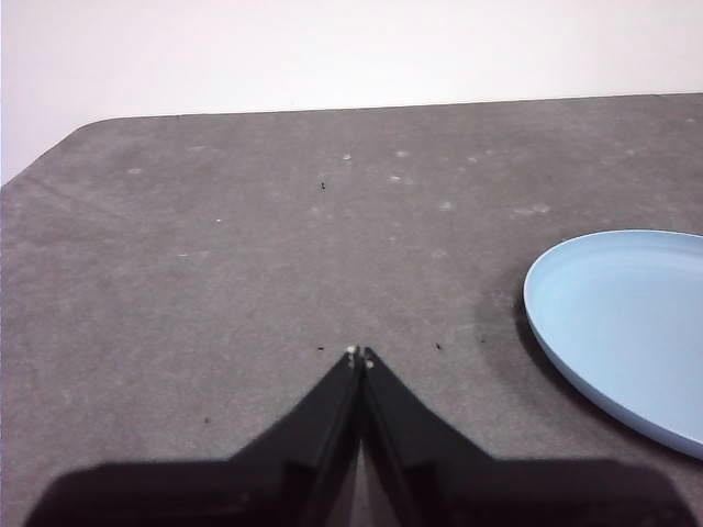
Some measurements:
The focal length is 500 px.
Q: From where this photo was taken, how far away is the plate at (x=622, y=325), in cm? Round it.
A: 31 cm
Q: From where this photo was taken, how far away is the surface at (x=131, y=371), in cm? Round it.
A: 29 cm
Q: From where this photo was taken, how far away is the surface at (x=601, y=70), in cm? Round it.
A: 75 cm
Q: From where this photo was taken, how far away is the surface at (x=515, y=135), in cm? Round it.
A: 63 cm
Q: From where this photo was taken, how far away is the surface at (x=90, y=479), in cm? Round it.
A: 6 cm
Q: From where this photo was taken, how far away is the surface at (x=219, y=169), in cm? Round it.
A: 56 cm
